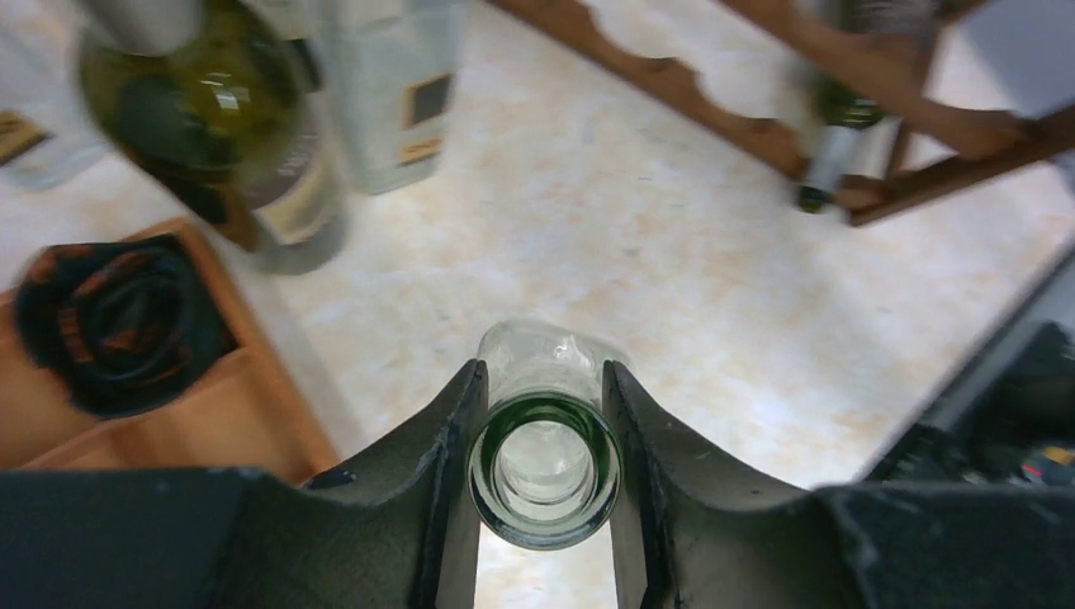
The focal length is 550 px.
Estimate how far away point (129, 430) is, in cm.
32.0
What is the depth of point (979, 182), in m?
0.378
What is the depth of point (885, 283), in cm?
49.1
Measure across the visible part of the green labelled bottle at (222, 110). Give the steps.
Real size ≈ 7.0 cm
Edges: (157, 181), (284, 44)
Apparent size = √((284 − 157)² + (181 − 44)²) = 187 px
